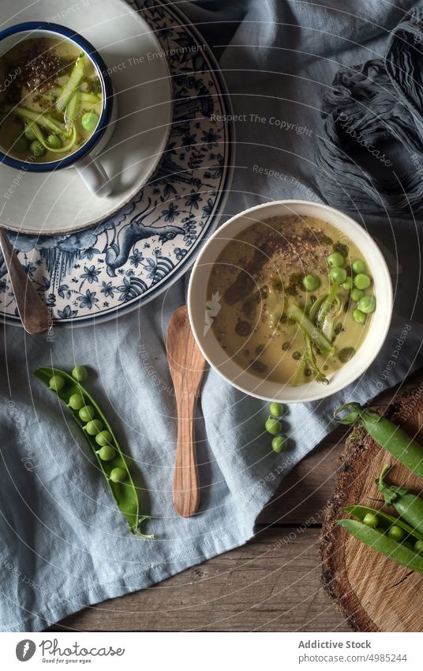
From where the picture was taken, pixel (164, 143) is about 22 in away.
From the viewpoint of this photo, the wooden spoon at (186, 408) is 23 in away.
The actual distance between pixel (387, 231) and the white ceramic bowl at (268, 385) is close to 5 in.
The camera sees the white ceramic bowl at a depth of 22 in.
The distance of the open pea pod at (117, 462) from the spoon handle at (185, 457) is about 2 in.
